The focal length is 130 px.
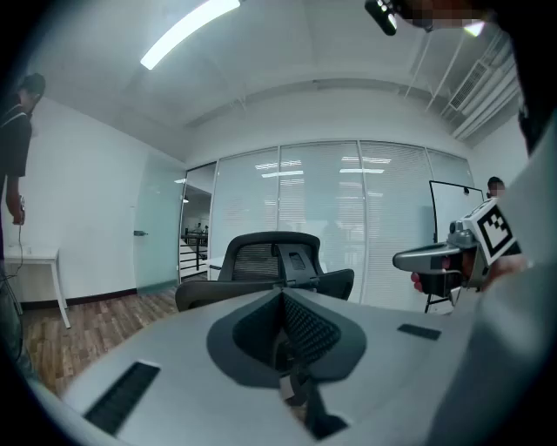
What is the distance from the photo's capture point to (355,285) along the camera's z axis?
127.9 centimetres

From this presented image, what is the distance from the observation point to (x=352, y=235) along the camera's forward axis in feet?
4.39

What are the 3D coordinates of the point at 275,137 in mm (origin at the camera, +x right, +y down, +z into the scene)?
(-51, -1232, 1686)

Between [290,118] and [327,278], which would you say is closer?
[327,278]

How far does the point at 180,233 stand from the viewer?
2100mm

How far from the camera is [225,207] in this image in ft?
5.99

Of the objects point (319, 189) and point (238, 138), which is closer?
point (319, 189)

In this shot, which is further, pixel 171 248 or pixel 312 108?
pixel 171 248

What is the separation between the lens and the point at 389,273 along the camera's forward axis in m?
1.17

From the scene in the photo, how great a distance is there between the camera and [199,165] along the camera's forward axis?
2.04 m

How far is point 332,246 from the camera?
1395 millimetres

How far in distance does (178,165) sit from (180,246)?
148.9 centimetres

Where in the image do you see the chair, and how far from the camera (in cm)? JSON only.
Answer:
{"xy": [271, 262], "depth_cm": 30.6}

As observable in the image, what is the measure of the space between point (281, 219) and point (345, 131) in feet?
4.78

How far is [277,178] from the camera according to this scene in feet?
5.41

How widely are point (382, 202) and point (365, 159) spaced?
0.56 metres

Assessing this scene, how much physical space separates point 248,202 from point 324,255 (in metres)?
1.17

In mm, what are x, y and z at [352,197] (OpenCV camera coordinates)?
(833, -293, 1371)
